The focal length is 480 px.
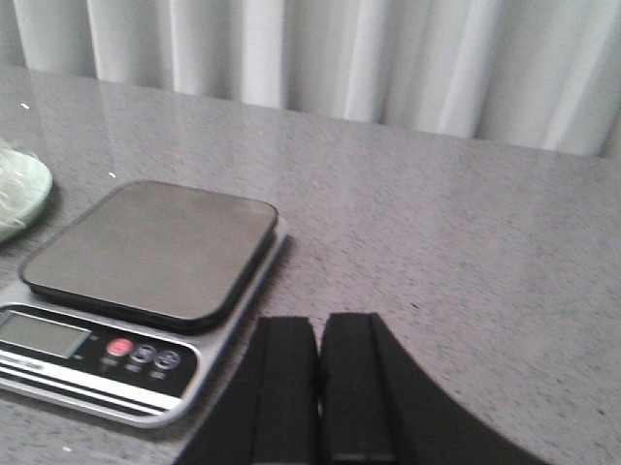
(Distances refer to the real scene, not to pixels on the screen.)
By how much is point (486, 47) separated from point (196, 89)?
1.328 ft

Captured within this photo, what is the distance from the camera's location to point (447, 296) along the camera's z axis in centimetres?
36.1

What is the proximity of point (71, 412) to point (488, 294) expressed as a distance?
0.290 m

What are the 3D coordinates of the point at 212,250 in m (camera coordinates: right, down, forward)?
(-0.066, 0.020, 0.334)

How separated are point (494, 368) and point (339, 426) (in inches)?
10.39

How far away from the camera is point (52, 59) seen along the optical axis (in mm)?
763

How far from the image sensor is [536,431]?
10.64 inches

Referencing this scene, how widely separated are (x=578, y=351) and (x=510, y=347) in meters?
0.046

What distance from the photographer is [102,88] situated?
706 millimetres

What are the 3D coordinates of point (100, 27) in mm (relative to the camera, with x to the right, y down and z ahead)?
(-300, -281, 699)

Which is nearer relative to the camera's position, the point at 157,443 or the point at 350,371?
the point at 350,371

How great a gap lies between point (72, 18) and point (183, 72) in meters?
0.200

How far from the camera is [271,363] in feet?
0.294

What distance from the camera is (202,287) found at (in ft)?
0.991

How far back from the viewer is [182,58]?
2.278ft

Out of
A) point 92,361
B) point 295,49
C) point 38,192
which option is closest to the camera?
point 92,361

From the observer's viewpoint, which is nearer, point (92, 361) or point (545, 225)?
point (92, 361)

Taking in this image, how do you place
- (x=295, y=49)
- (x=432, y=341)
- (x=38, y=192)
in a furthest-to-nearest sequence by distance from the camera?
(x=295, y=49)
(x=38, y=192)
(x=432, y=341)

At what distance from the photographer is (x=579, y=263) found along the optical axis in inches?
16.05

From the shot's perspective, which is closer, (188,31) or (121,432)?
(121,432)

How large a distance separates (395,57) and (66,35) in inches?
20.01

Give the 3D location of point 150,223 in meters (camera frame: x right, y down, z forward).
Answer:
(-0.117, 0.002, 0.358)

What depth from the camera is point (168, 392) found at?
0.252m
